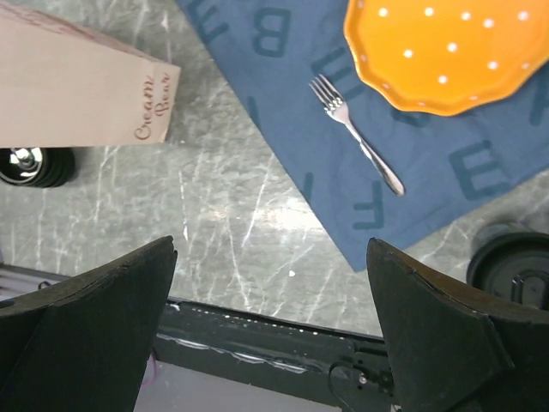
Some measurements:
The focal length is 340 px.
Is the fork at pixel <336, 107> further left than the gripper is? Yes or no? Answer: No.
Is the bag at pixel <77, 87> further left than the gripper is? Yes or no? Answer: Yes.
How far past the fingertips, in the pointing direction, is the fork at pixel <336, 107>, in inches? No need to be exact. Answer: 10 in.
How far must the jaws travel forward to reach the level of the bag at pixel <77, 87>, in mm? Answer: 223 mm.
